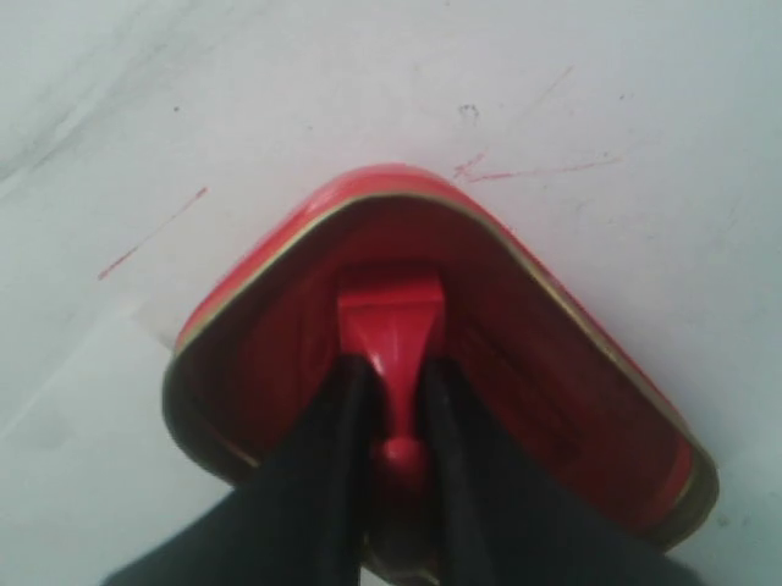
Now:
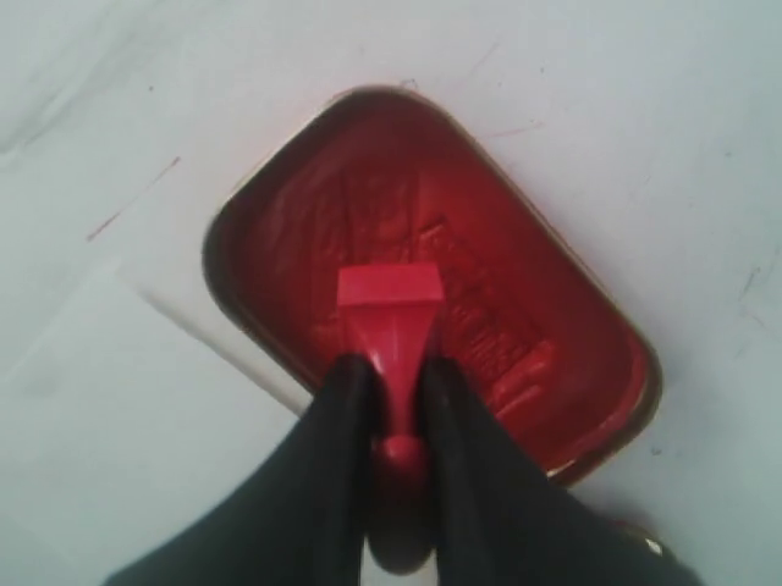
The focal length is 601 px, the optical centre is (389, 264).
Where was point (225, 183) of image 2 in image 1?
[255, 218]
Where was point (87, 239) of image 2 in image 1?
[98, 277]
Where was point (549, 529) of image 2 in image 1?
on the gripper
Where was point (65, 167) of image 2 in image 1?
[75, 197]
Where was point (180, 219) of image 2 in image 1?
[203, 256]
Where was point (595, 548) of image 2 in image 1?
on the gripper
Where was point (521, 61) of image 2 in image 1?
[595, 88]
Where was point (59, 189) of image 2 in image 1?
[67, 221]
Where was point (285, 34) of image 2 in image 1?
[328, 53]
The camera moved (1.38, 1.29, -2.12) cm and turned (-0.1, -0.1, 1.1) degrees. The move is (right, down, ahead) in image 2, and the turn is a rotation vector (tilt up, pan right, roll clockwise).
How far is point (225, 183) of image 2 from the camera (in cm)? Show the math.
Same point in image 1: (255, 218)
Lens distortion: small
With the camera's turn undone = (255, 218) rotated by (0.1, 0.1, -1.1) degrees = (255, 220)
Shift in y = 220 - 183 = 37 px
Pixels from centre = 220 - 264 = -44 px
Depth = (focal length * move down - pixels from centre * move ahead) / shift = (601 * 1.29 - (-44) * (-2.12)) / 37 = (775.29 - 93.28) / 37 = 682.01 / 37 = 18.4 cm
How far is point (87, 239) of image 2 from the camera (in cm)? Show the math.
Same point in image 1: (98, 277)
Lens distortion: small
With the camera's turn undone = (98, 277) rotated by (0.1, 0.1, -1.1) degrees = (100, 282)
Shift in y = 282 - 239 = 43 px
Pixels from centre = 282 - 264 = 18 px
Depth = (focal length * move down - pixels from centre * move ahead) / shift = (601 * 1.29 - 18 * (-2.12)) / 43 = (775.29 - (-38.16)) / 43 = 813.45 / 43 = 18.9 cm
